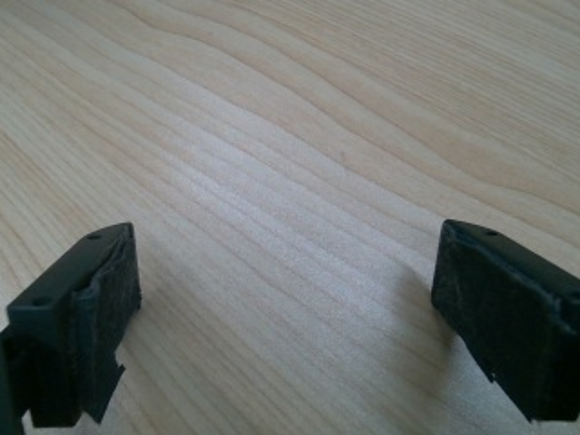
Q1. Tell me which of the spot at [354, 26] and the spot at [533, 174] is more distant from the lens.
A1. the spot at [354, 26]

Q2. The spot at [533, 174] from the spot at [156, 338], distance?
A2. 0.126m

Q3. Please tell me the depth of the spot at [156, 338] as seen from the camera.
A3. 0.098m

Q4. The spot at [227, 294] — depth?
A4. 0.105m

Q5. Estimate depth: the spot at [368, 53].
A5. 0.157m

Q6. Along the viewing direction, how far away is the spot at [124, 87]?
A6. 0.138m

Q7. distance from the spot at [354, 26] to the spot at [227, 294]?
A7. 0.124m

Q8. Work out how far the spot at [377, 144] is from the camera's viewpoint.
A8. 0.135m

